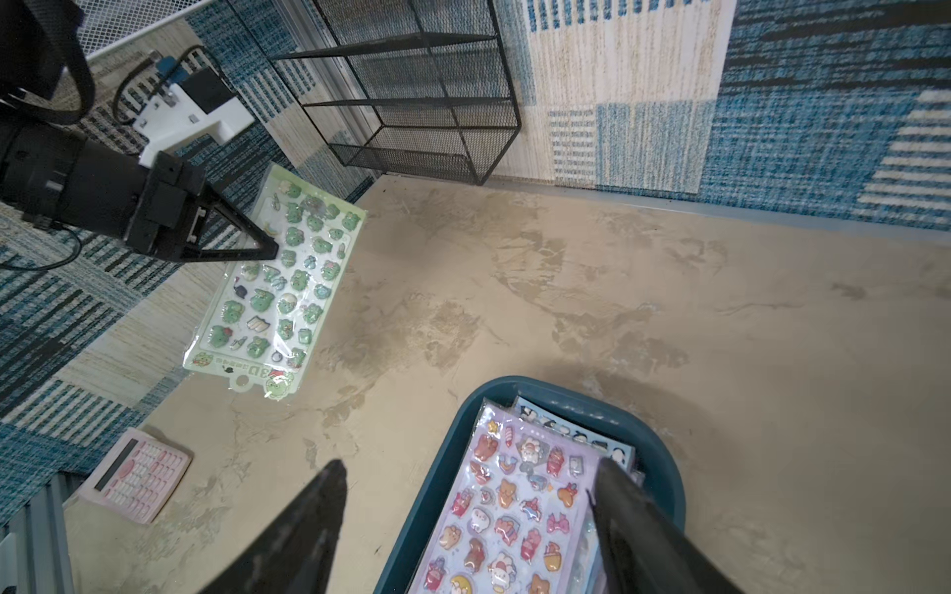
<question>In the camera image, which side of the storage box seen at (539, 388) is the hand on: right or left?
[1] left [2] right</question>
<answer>1</answer>
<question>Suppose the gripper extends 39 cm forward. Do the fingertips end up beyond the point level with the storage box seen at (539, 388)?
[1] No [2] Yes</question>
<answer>2</answer>
